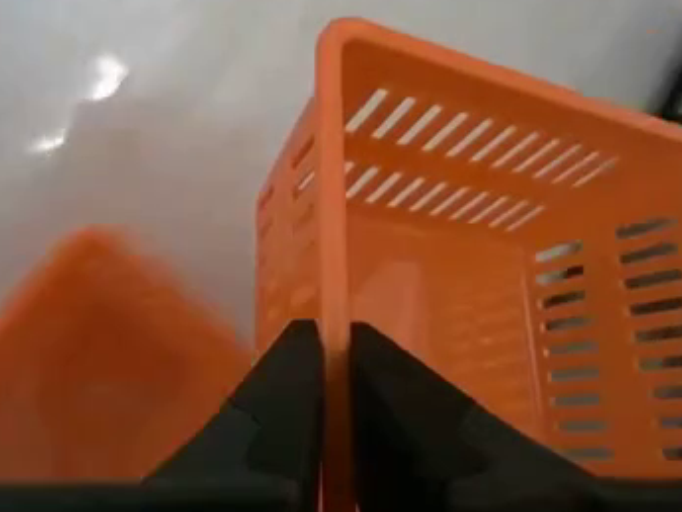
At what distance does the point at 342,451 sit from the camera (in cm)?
9.3

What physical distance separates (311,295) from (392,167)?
60 mm

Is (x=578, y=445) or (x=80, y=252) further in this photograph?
(x=80, y=252)

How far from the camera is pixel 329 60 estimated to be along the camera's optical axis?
0.376ft

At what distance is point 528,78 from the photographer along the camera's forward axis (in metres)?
0.141

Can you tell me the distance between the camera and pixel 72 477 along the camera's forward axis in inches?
8.71

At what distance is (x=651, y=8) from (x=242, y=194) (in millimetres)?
270

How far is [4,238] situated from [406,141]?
0.135m

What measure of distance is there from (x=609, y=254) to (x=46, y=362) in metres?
0.179

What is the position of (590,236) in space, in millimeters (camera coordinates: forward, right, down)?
(184, 68, -6)

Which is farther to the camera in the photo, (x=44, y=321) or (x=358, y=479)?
(x=44, y=321)

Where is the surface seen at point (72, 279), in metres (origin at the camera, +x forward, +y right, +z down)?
(0.212, -0.093, 0.008)

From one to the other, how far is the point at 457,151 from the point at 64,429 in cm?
16.4

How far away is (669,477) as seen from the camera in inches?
6.25

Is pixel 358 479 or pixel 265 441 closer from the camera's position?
pixel 265 441

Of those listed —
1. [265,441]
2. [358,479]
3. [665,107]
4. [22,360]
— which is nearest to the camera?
[265,441]

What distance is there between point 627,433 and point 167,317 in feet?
0.500

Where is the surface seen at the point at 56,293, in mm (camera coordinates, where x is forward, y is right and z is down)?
(210, -98, 13)

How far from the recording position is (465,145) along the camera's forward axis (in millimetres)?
156

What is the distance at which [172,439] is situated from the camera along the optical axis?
0.794 feet

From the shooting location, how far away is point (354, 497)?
0.302ft

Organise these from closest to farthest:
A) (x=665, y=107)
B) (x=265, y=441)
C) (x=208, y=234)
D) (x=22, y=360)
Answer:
1. (x=265, y=441)
2. (x=22, y=360)
3. (x=208, y=234)
4. (x=665, y=107)

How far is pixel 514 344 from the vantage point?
0.612ft
